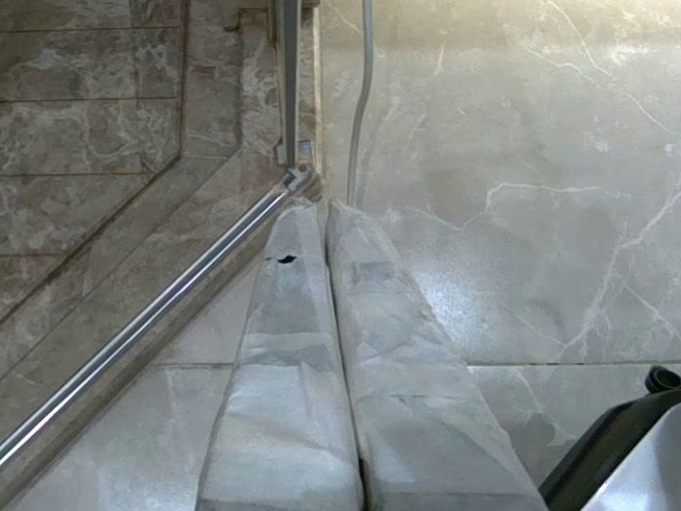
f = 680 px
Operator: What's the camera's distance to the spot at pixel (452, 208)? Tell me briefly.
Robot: Around 0.66 meters.
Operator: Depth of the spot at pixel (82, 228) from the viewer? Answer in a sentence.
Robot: I'd estimate 0.61 meters.
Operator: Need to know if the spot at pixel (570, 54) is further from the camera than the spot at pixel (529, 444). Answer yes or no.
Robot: yes
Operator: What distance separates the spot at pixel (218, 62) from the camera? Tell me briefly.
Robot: 0.67 meters or so.
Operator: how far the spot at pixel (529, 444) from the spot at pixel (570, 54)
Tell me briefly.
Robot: Around 0.39 meters.
